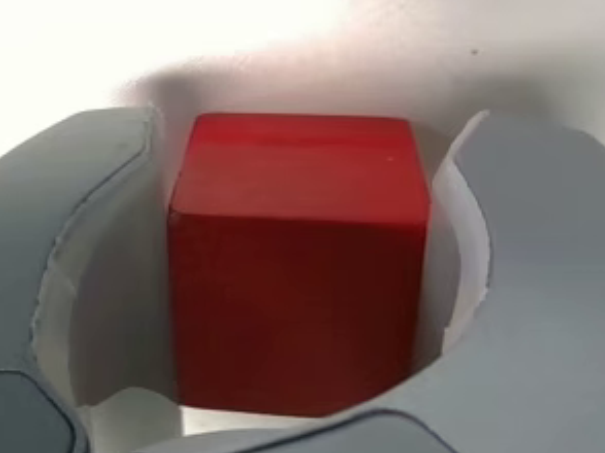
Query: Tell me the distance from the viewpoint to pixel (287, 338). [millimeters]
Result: 127 millimeters
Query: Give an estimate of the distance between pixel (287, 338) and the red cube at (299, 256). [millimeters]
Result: 15 millimeters
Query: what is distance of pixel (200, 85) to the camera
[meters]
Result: 0.152 meters
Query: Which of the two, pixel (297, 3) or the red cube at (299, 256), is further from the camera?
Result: pixel (297, 3)
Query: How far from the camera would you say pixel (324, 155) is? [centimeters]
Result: 13.7 centimeters
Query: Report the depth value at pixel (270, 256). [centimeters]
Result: 12.0 centimeters
